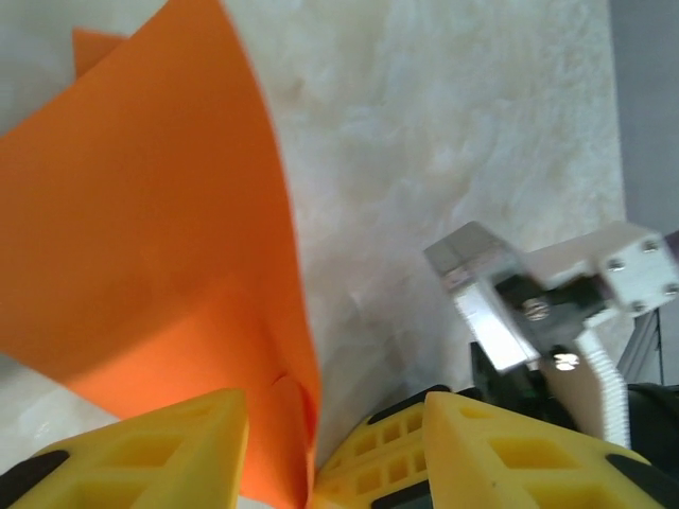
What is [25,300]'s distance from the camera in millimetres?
101

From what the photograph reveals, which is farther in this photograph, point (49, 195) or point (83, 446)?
point (49, 195)

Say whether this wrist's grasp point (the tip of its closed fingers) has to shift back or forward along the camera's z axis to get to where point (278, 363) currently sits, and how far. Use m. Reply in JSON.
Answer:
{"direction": "forward", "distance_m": 0.057}

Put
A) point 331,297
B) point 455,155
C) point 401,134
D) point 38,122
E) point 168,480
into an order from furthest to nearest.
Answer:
point 455,155, point 401,134, point 331,297, point 38,122, point 168,480

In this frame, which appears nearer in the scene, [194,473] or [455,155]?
[194,473]

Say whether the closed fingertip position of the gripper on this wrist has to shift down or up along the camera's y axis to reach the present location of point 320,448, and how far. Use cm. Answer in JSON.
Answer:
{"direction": "down", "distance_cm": 4.3}

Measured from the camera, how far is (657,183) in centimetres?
48.7

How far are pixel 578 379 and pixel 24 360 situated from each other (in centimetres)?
15.3

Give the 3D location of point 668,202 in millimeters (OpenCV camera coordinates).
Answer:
(399, -66, 489)

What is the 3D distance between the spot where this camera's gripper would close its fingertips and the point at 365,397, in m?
0.098

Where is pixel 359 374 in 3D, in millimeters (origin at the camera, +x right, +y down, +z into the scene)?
(12, 51, 183)

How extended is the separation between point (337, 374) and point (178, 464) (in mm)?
118

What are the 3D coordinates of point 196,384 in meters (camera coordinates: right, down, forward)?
(-0.043, 0.040, 0.132)

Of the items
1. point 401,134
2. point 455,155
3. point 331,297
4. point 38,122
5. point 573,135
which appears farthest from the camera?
point 573,135

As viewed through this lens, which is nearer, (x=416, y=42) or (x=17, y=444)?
(x=17, y=444)

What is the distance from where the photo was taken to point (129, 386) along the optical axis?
0.389 ft

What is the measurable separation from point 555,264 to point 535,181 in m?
0.200

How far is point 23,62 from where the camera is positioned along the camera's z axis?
9.9cm

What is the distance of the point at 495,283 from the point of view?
0.387ft

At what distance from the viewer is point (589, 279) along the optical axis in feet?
0.358

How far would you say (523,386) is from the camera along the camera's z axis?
147 millimetres

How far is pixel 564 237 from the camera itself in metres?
0.333

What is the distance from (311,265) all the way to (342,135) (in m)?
0.054

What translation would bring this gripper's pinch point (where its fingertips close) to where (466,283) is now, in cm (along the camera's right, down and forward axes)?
(3.7, -2.7, 2.4)

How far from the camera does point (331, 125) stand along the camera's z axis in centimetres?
16.5

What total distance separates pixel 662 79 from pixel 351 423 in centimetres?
50.4

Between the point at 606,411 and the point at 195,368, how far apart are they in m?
0.123
